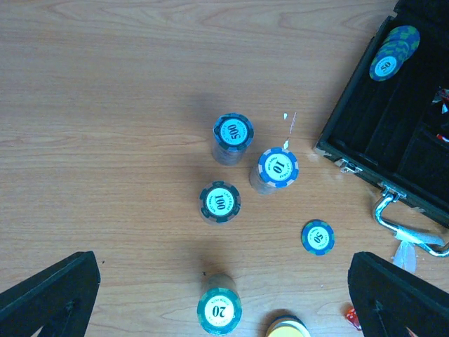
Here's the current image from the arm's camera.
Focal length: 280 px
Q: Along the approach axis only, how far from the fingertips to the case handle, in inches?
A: 7.3
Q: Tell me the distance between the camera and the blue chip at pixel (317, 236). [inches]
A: 12.7
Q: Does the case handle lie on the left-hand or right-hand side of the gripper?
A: right
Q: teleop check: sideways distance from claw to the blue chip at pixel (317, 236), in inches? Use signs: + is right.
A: 4.4
